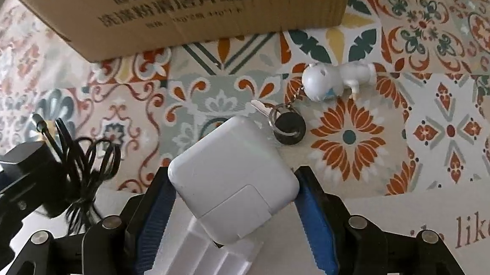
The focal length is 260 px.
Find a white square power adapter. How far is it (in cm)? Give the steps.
Location: (233, 180)
Endpoints: (203, 137), (264, 222)
Apparent span = √((264 - 203)² + (222 - 137)²) = 105 px
Actual span ≈ 4.1 cm
Depth = focal length × actual span / apparent span = 260 × 4.1 / 105 = 10.2 cm
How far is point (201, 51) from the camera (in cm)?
20.9
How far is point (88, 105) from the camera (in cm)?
21.3
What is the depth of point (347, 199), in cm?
15.1
